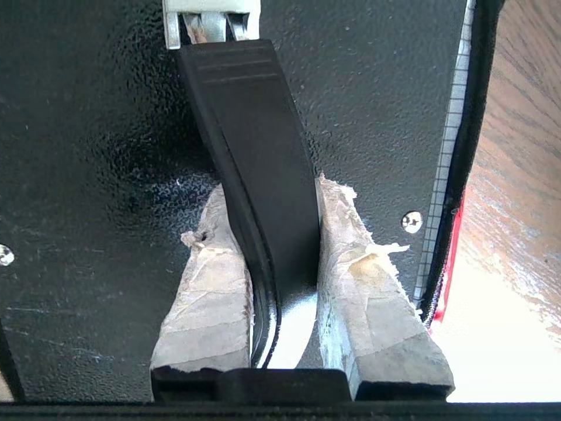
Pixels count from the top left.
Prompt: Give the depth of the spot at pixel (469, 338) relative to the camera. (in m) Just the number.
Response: 0.47

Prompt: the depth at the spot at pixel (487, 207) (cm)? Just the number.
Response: 41

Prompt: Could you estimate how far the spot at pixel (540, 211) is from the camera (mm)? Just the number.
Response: 428

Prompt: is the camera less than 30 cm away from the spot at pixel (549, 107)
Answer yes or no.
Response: No

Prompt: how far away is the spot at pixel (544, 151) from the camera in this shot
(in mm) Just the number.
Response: 405

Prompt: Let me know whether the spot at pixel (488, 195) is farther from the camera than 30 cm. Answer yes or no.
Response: Yes

